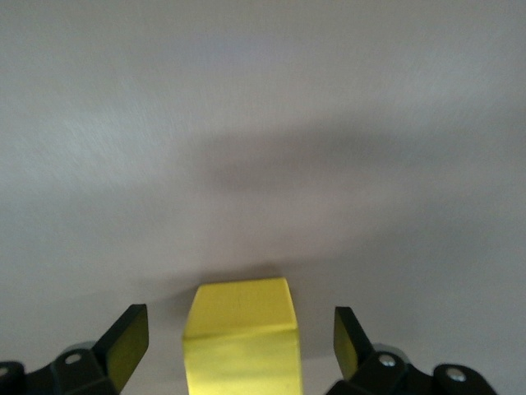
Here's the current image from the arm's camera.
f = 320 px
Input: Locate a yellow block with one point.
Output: (x=242, y=337)
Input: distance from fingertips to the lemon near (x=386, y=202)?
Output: I don't see any lemon in this image.
